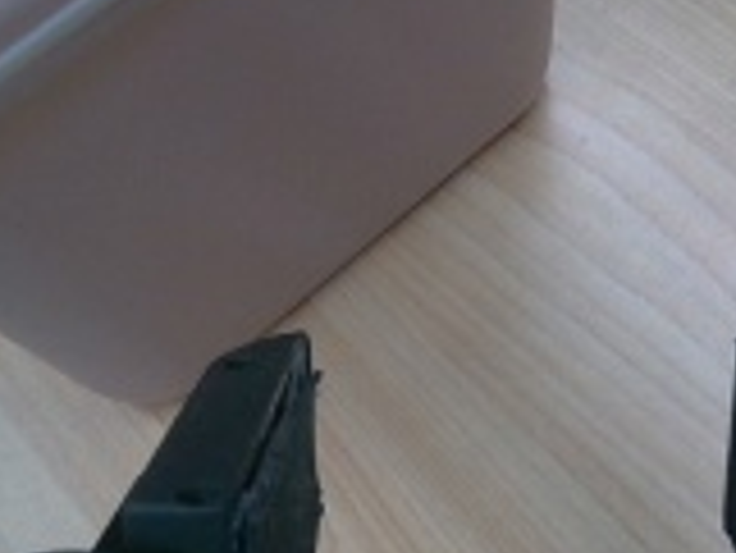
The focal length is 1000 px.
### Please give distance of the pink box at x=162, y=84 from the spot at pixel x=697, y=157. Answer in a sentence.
The 3D distance between the pink box at x=162, y=84 and the spot at pixel x=697, y=157 comes to 6.0 in.

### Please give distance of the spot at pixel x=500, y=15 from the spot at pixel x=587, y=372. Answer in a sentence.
The 3D distance between the spot at pixel x=500, y=15 and the spot at pixel x=587, y=372 comes to 3.4 in.

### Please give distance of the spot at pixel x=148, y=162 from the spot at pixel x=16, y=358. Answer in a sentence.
The 3D distance between the spot at pixel x=148, y=162 and the spot at pixel x=16, y=358 comes to 4.5 in.

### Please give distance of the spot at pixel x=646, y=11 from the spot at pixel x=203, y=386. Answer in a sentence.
The 3D distance between the spot at pixel x=646, y=11 and the spot at pixel x=203, y=386 comes to 8.6 in.

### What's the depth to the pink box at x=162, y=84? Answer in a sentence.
Looking through the camera, the pink box at x=162, y=84 is about 6.3 in away.

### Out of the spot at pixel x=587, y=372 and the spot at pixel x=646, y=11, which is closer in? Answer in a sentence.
Comparing the spot at pixel x=587, y=372 with the spot at pixel x=646, y=11, the nearer to the camera is the spot at pixel x=587, y=372.

